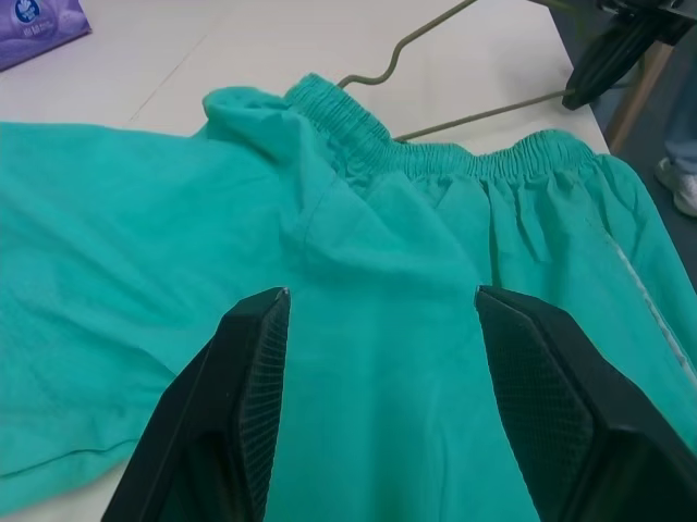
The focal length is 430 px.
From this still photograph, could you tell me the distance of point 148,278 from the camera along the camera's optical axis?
212 millimetres

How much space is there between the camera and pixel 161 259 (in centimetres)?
22.0

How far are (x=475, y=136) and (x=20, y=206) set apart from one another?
0.29m

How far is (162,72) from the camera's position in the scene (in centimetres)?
40.5

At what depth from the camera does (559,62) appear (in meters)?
0.41

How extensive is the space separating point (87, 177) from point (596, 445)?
249 millimetres

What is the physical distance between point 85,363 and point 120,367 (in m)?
0.02

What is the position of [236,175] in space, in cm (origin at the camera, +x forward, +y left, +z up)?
(25.5, 6.7, 5.3)

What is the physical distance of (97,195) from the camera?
0.22 meters

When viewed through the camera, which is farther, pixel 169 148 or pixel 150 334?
pixel 169 148

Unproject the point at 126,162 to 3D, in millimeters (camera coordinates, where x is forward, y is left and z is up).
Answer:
(237, 124, 57)

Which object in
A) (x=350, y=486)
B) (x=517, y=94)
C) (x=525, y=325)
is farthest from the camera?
(x=517, y=94)

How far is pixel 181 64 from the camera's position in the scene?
415 mm

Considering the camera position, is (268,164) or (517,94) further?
(517,94)

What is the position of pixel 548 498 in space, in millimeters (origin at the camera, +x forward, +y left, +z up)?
(71, -33, -39)

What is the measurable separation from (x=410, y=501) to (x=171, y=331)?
0.12 metres

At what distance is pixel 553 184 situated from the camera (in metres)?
0.24

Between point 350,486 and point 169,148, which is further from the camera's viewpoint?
point 169,148

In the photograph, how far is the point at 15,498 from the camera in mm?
157

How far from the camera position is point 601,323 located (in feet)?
0.63

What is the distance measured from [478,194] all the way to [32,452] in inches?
9.53

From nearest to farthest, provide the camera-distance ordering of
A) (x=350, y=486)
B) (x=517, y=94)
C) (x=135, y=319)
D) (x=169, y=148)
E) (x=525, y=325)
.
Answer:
(x=525, y=325), (x=350, y=486), (x=135, y=319), (x=169, y=148), (x=517, y=94)

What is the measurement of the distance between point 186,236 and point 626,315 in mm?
223
